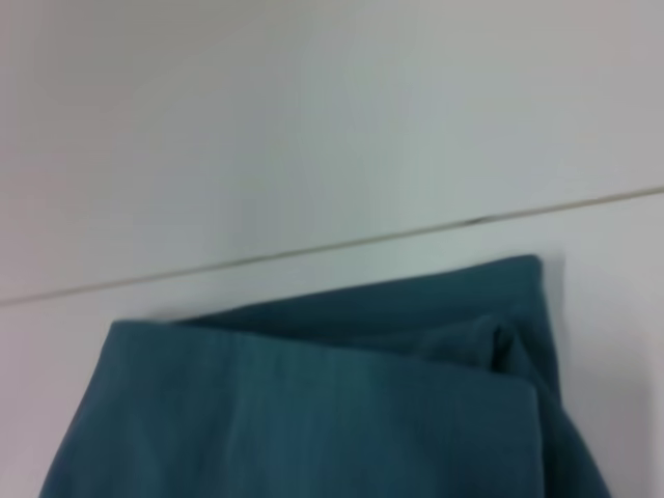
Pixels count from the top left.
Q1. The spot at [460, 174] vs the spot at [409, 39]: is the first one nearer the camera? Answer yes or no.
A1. yes

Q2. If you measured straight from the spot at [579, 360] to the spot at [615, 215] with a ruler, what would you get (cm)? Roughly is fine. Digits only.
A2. 7

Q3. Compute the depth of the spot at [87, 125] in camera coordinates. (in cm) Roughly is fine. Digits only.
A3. 54

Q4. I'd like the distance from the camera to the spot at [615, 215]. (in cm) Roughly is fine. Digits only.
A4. 29

